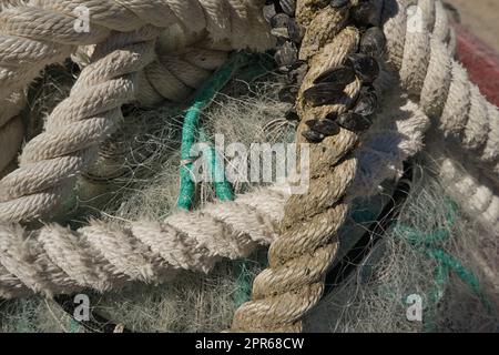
Would the spot at pixel (52, 260) be more than 1200 mm from the camera in this shot? Return a boolean.

false

Would the mussel shell at pixel (324, 93) be more than 500 mm from the camera in this shot? Return a boolean.

true

Would the spot at pixel (437, 180) be more than 2000 mm from the camera in this shot? Return a boolean.

false

Would the spot at pixel (164, 150) be more than 500 mm from the camera in this shot? Return a boolean.

true

Would the spot at pixel (163, 67) be more than 2000 mm from the camera in this shot? Return a boolean.

false

Let me check the distance from the spot at pixel (437, 180) to the mussel shell at pixel (324, 93). Report lengths in mm.

~222 mm

